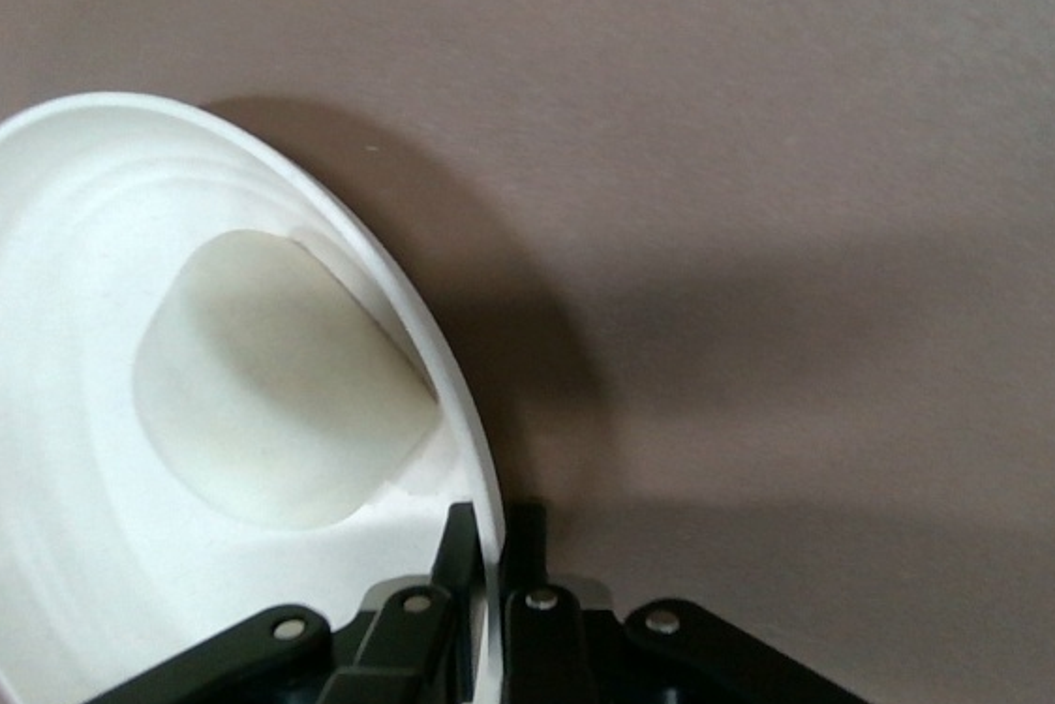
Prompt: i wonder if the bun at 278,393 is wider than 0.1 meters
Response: Nope

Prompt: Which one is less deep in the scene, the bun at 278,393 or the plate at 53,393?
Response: For the bun at 278,393 versus the plate at 53,393, closer to the camera is the bun.

